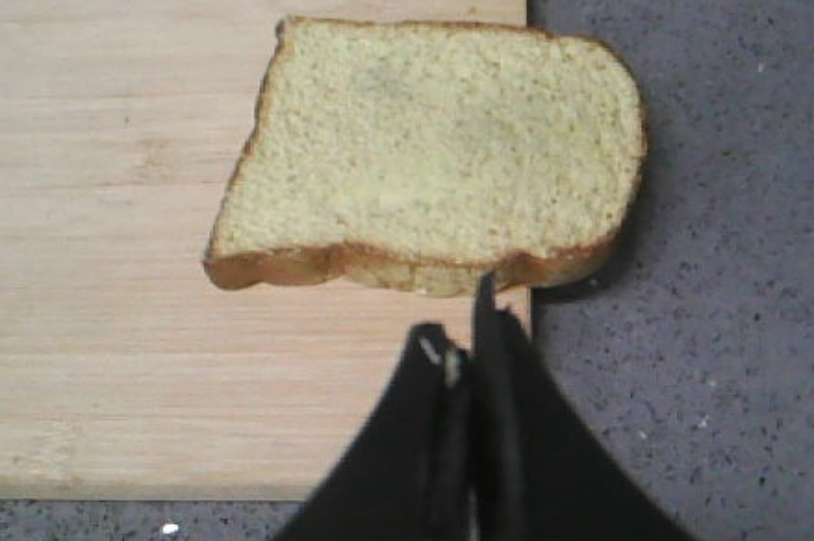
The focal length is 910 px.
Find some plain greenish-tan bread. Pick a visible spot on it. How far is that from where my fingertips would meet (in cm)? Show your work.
Where the fingertips would meet: at (473, 390), depth ≈ 11.7 cm
Plain greenish-tan bread: at (421, 156), depth ≈ 31.6 cm
Forward = object depth − fingertip depth = 31.6 − 11.7 = 19.9 cm
Right of the fingertips ≈ -1.3 cm
Down from the fingertips ≈ -2.6 cm
Distance = √(forward² + right² + down²) = √(19.9² + (-1.3)² + (-2.6)²) = 20.1 cm
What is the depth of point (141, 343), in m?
0.30
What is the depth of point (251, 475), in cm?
26.9
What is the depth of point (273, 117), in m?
0.33
